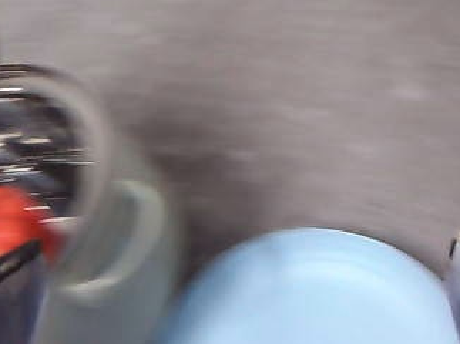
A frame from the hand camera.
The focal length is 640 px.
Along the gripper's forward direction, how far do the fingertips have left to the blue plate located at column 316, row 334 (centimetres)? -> 21.3 centimetres
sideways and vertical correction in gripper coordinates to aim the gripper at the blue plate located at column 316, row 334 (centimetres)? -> right 4.4 centimetres; down 19.1 centimetres
